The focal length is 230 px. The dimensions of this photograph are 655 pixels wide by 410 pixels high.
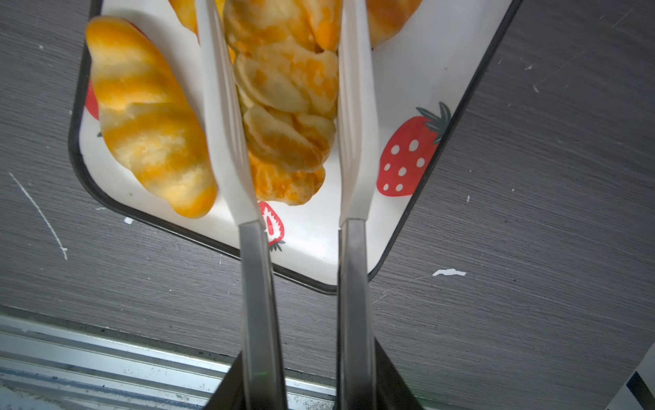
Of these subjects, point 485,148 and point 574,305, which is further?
point 574,305

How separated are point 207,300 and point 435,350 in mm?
252

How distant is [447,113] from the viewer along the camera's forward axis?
0.18m

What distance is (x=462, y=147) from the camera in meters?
0.20

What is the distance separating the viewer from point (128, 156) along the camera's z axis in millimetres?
156

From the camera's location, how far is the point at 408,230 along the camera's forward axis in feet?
0.72

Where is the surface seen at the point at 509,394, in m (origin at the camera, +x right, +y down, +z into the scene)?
(0.241, 0.212, 0.279)

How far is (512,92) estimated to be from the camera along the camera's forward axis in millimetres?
194

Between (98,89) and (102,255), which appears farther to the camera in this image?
(102,255)

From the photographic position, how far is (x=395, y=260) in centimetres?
22.7

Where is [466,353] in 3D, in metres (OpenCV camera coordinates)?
(0.176, 0.155, 0.260)

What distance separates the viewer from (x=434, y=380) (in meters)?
0.27

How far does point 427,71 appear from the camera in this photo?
7.22 inches

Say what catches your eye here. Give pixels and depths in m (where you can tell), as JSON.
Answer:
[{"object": "fake bread", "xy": [287, 117]}, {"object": "strawberry-printed tray", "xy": [319, 255], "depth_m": 0.215}, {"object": "striped croissant", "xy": [149, 117], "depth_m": 0.149}]

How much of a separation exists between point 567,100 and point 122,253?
415 millimetres

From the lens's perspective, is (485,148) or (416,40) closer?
(416,40)

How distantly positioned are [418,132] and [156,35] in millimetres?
212

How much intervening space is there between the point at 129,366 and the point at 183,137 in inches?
9.50
